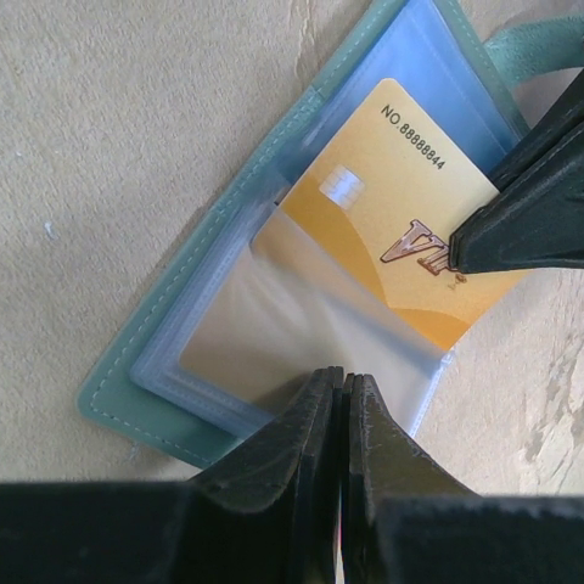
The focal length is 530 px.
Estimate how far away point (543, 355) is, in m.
0.251
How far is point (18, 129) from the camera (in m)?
0.108
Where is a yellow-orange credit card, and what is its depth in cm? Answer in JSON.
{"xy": [391, 187], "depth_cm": 15.2}
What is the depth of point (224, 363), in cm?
14.7
